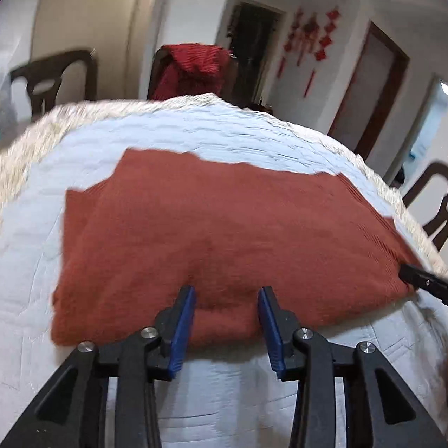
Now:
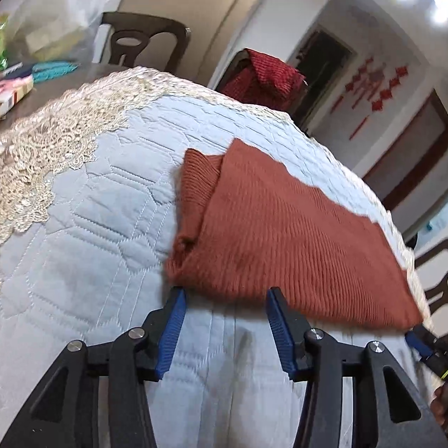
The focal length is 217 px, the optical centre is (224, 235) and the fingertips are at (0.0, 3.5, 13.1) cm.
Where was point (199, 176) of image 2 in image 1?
[74, 217]
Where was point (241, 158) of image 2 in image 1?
[131, 171]
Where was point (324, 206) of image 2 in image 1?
[257, 181]
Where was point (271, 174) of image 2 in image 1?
[170, 172]
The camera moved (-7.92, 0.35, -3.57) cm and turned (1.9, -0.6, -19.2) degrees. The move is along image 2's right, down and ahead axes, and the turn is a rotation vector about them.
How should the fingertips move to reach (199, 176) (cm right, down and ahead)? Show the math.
In image 1: (74, 217)
Lens distortion: too large to triangulate
Depth by eye ≈ 17.3 cm
Right of the camera ≈ -2.0 cm
Down from the camera ≈ -4.9 cm
Offset = (right, down, depth) - fingertips = (-2.0, -4.9, 17.3) - (0.0, 3.5, 13.1) = (-2.0, -8.4, 4.2) cm
Between the fingers? no
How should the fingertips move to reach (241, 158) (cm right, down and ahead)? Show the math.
In image 1: (131, 171)
Lens distortion: too large to triangulate
Depth by eye ≈ 21.9 cm
Right of the camera ≈ 1.9 cm
Down from the camera ≈ -8.1 cm
Offset = (right, down, depth) - fingertips = (1.9, -8.1, 21.9) - (0.0, 3.5, 13.1) = (1.9, -11.6, 8.8) cm
Between the fingers? no
